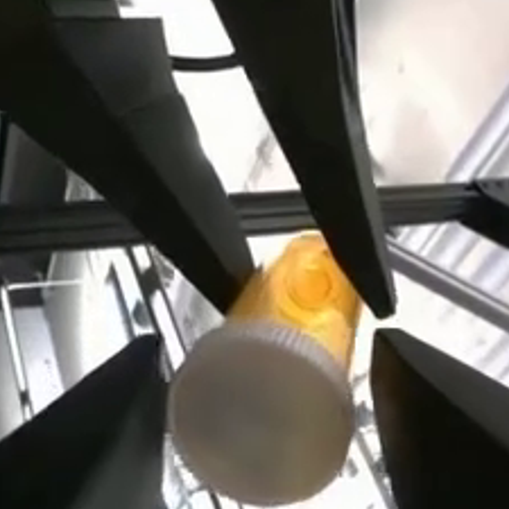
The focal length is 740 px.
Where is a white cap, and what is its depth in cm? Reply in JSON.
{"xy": [261, 406], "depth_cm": 9.8}
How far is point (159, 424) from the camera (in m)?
0.093
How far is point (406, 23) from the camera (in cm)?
231.5
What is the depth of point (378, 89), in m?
2.415
